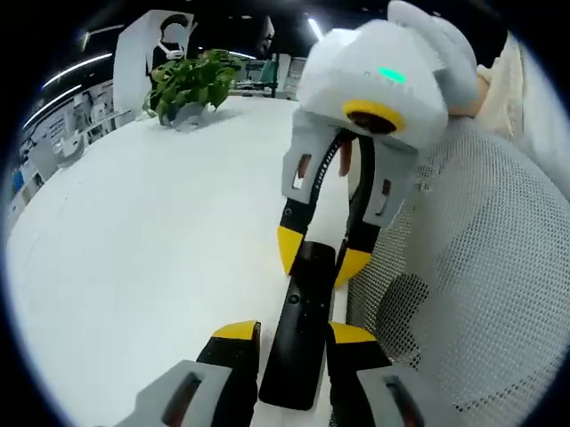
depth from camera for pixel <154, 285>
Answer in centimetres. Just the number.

13.5

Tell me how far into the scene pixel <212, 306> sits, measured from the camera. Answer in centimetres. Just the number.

13.7

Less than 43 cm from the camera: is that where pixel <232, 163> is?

Yes.

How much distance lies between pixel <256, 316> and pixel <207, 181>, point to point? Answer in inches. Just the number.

8.5

